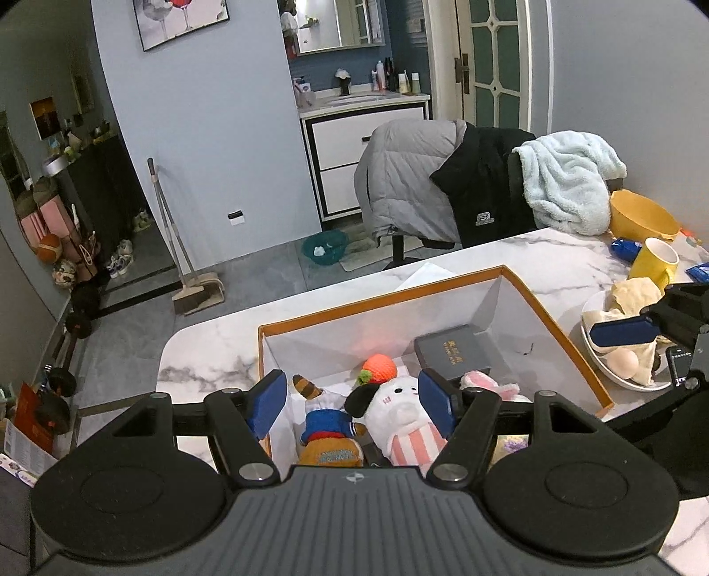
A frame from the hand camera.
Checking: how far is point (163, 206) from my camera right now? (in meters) ~1.373 meters
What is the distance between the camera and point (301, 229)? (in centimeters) ~177.8 centimeters
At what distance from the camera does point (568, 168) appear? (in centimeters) ~54.2 centimeters
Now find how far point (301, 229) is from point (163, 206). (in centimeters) ~75.5 centimeters
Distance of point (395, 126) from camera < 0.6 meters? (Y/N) N
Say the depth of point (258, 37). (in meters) ~1.088 meters
